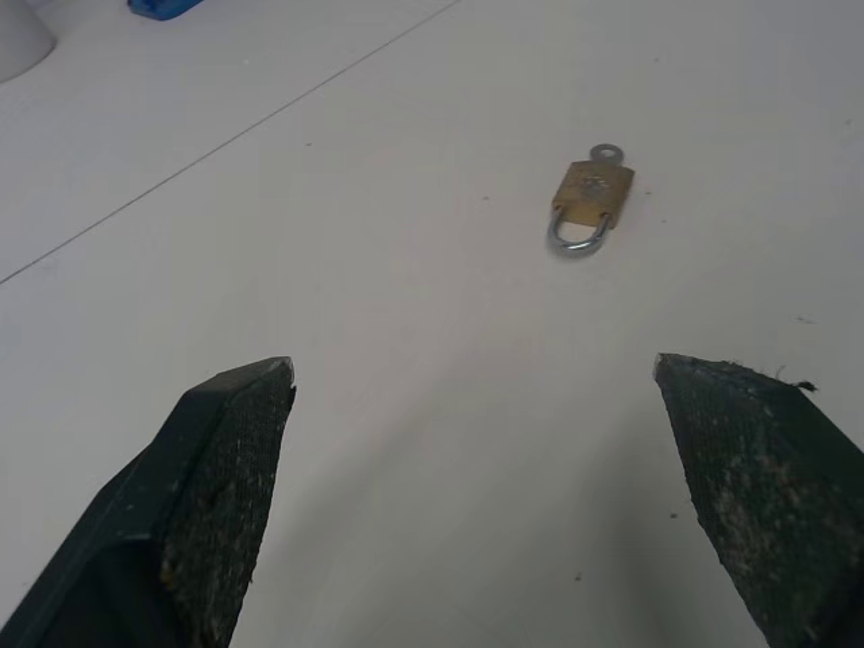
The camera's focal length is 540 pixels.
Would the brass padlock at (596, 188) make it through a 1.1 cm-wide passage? No.
